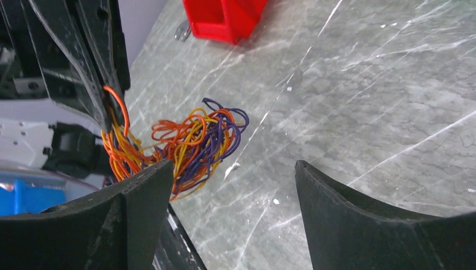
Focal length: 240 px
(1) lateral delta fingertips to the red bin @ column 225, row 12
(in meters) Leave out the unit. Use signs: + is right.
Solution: -0.020
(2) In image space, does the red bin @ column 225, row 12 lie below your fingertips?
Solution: no
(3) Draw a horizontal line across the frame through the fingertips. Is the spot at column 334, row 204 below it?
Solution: yes
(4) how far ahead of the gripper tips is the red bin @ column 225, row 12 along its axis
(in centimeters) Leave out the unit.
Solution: 27.1
